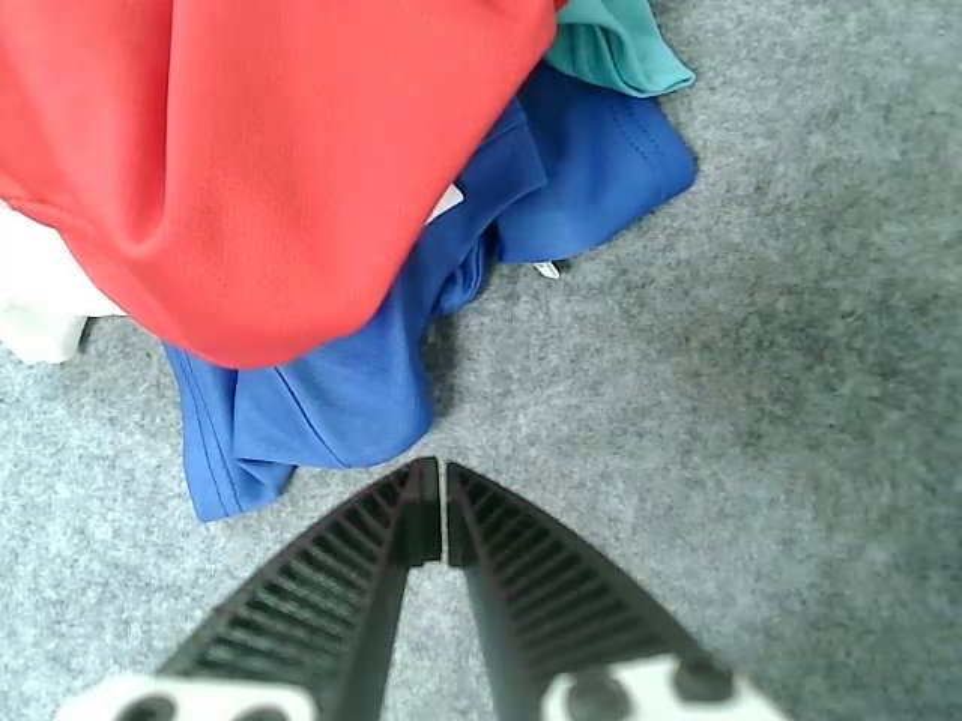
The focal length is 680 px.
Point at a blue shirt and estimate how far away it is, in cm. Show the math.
Pixel: (363, 362)
Endpoints: (185, 473), (663, 116)
Span in the image = √((663 − 185)² + (473 − 116)²) = 597 px
True span ≈ 21.6 cm
Depth = focal length × true span ÷ span in the image = 680 × 21.6 ÷ 597 = 24.6 cm
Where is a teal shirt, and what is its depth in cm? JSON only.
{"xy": [617, 45], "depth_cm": 21.1}
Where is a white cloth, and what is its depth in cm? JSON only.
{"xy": [38, 308], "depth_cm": 26.2}
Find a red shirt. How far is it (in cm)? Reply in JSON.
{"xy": [257, 150], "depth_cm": 13.0}
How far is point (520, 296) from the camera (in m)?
0.248
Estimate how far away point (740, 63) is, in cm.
23.9
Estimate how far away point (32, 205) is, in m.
0.182
